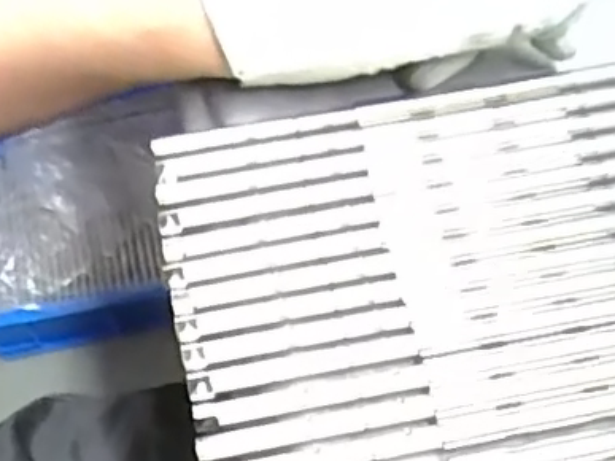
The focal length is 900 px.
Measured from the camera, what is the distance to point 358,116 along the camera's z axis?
1.073 feet

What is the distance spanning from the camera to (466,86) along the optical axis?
33.3cm

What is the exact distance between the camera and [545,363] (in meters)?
0.280

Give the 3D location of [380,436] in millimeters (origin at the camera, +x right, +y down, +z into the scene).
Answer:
(22, 63, 269)

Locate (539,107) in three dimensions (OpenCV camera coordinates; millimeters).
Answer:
(82, -43, 328)

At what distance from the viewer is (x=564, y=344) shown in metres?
0.283

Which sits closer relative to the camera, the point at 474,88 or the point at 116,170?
the point at 474,88

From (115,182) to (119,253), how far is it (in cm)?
8.2

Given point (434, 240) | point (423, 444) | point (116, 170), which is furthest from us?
point (116, 170)

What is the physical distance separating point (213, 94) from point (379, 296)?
0.339 feet

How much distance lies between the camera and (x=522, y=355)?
281 mm

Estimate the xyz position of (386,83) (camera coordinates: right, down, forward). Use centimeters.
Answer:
(2.8, -5.2, 33.0)

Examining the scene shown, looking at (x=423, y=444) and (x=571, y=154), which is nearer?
(x=423, y=444)

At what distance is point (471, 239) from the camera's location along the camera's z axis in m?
0.306

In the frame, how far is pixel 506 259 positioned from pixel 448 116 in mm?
57

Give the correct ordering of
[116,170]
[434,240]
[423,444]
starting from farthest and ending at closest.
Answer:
[116,170] → [434,240] → [423,444]

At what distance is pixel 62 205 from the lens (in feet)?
3.359

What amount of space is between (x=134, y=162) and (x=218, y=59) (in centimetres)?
76.0

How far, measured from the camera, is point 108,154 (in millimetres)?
1045

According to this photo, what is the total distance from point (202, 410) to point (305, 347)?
0.039 metres

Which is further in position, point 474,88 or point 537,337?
point 474,88

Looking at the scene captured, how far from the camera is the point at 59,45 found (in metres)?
0.305

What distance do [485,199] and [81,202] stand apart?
30.65 inches
